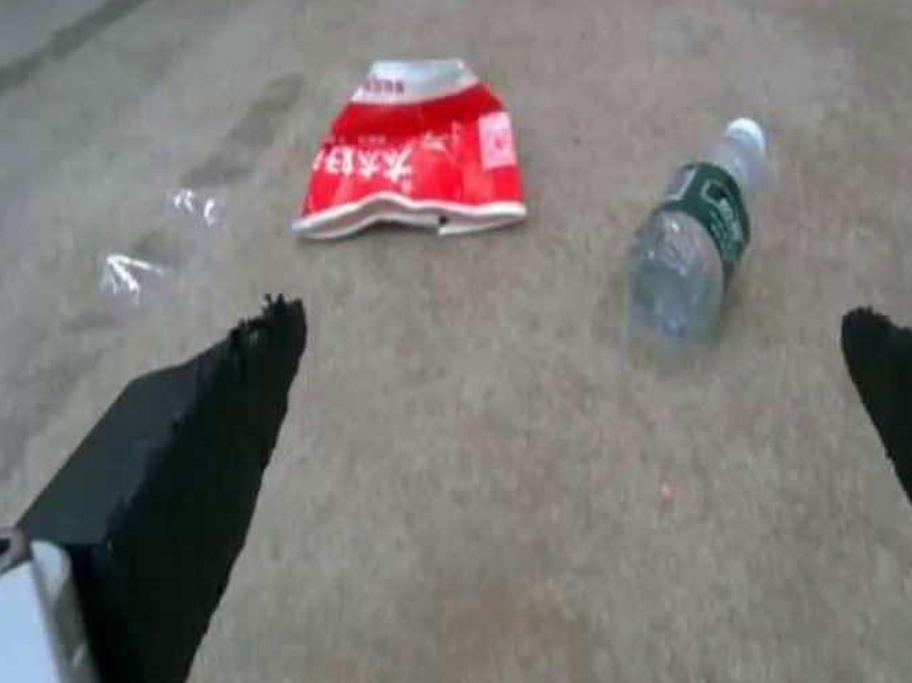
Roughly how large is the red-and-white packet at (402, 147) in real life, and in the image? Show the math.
Real size ≈ 14.7 cm
Opposite edges: (318, 151), (514, 144)
Size in the image = √((514 − 318)² + (151 − 144)²) = 196 px
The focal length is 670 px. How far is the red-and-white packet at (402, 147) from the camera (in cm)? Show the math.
Distance from the camera = focal length × real size / size in the image = 670 × 14.7 / 196 = 50.2 cm
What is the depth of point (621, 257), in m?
0.457
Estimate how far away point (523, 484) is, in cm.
35.2
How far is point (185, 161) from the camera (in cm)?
55.2
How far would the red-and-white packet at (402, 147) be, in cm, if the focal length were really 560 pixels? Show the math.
Distance from the camera = focal length × real size / size in the image = 560 × 14.7 / 196 = 42.0 cm
